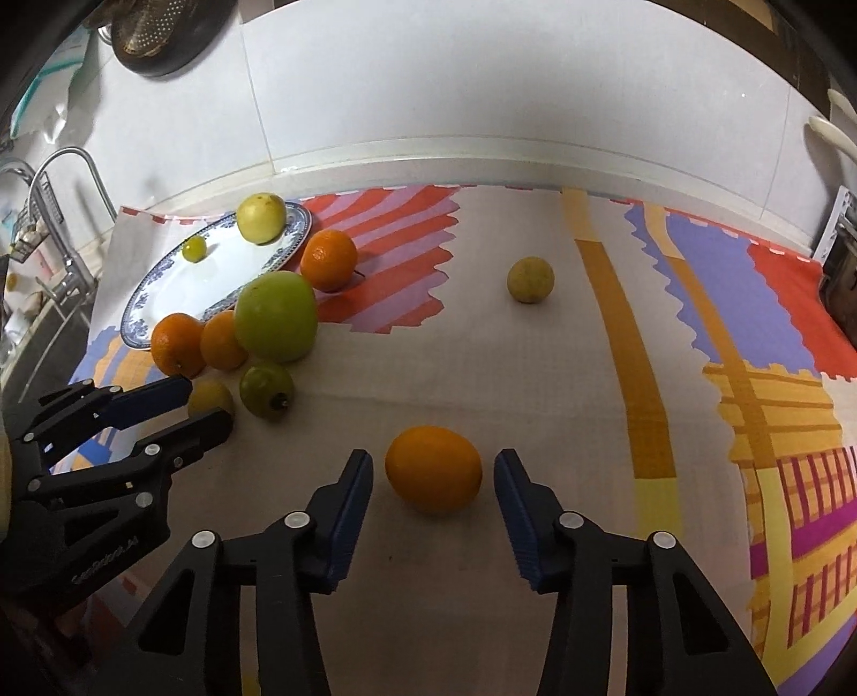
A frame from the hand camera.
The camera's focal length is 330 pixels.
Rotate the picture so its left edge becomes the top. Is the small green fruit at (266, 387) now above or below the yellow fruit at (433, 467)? above
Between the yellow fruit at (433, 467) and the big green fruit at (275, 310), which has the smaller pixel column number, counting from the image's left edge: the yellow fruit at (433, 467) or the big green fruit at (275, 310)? the big green fruit
